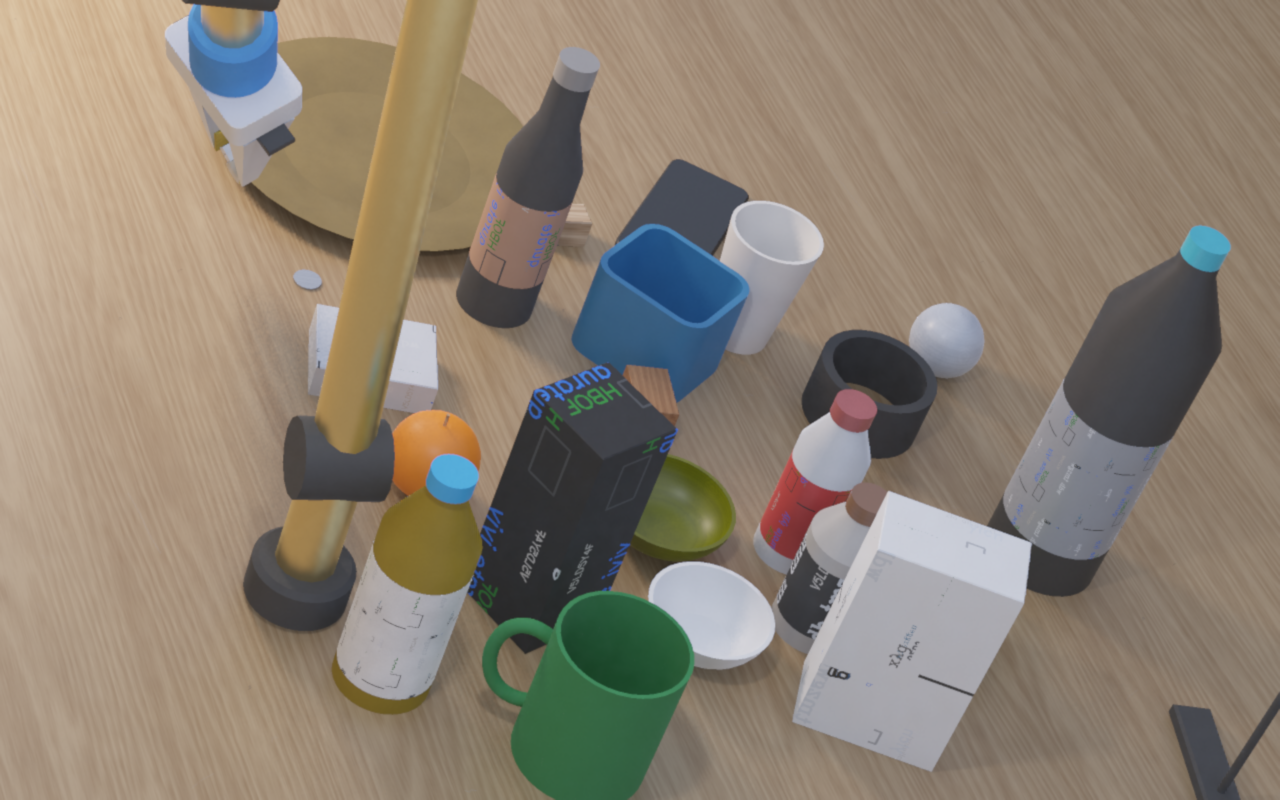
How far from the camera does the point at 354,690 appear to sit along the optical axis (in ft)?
6.281

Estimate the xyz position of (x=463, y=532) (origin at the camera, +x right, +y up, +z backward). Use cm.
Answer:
(-10.9, -8.2, -184.1)

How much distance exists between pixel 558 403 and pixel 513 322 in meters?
0.344

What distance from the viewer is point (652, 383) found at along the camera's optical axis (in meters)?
2.192

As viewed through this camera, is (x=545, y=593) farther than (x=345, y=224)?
No

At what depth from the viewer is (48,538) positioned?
194.7 cm

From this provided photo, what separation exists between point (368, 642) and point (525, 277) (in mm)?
418

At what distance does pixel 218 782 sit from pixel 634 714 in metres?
0.260

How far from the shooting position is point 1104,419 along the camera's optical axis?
6.898ft

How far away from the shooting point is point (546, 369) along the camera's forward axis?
2.226 meters

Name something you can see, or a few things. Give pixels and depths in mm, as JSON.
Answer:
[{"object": "coin", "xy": [307, 280], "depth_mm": 2216}, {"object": "bottle", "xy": [410, 593], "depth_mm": 1851}]

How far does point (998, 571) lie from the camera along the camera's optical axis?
6.370 feet

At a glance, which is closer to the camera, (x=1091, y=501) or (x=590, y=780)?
(x=590, y=780)

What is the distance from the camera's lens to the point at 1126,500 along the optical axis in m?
2.154

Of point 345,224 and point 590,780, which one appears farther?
point 345,224

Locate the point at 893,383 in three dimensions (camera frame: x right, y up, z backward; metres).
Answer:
(0.196, 0.013, -2.314)

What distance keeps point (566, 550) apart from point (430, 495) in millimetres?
139

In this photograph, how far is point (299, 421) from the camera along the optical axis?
1.878m
